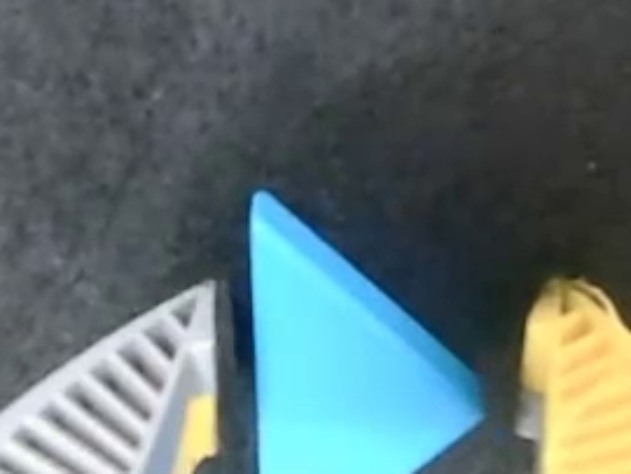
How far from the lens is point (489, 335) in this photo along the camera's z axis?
0.386 feet

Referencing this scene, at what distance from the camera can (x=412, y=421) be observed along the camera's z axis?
0.114 m

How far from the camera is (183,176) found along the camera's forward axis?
0.352 feet

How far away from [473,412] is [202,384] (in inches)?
1.13

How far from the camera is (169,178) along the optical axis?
0.107 meters

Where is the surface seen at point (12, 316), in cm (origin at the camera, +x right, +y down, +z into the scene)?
(-3.3, 0.8, 11.4)

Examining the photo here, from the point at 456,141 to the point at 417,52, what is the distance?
10mm

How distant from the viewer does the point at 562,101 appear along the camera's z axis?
4.14 inches

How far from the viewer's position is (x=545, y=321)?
11.2 centimetres

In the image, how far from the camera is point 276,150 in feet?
0.349

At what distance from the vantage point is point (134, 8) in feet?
0.325

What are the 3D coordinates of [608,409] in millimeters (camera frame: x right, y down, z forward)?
(27, 16, 102)

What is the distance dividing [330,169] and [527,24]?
0.078 ft

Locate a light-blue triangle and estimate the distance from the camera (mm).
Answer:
[344, 391], 113 mm

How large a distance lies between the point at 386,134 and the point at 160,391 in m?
0.034
